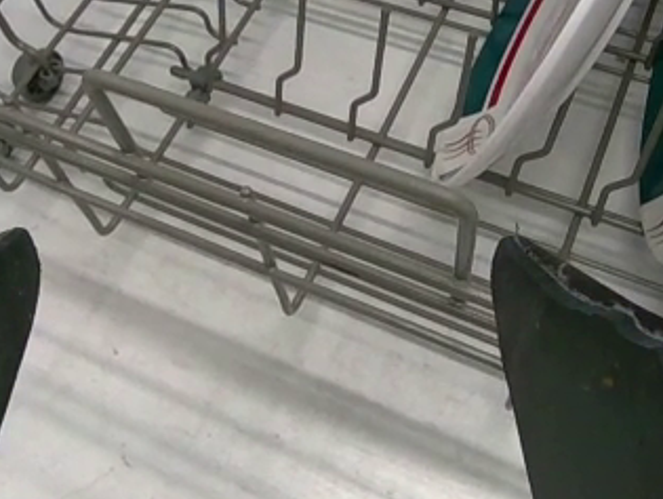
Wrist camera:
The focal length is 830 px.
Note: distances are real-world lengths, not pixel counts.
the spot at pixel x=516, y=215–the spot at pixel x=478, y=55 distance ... 9 centimeters
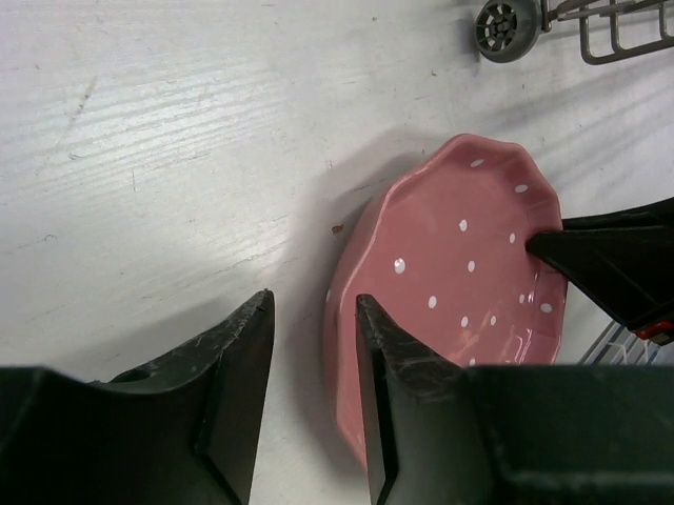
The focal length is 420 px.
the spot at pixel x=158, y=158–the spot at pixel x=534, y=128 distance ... 26 centimeters
